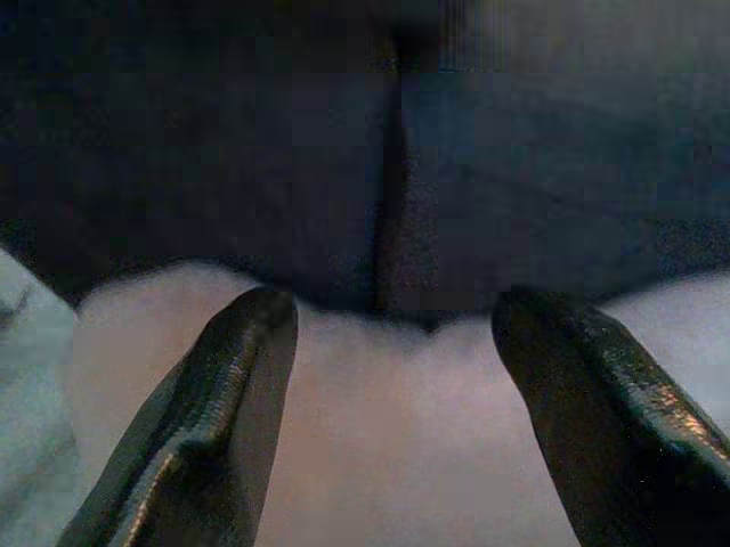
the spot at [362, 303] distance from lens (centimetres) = 29.7
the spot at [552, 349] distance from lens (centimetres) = 8.0
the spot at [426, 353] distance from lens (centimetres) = 24.7
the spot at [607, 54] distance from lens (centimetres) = 19.7
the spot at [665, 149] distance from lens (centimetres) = 20.9
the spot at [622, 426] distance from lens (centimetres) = 6.1
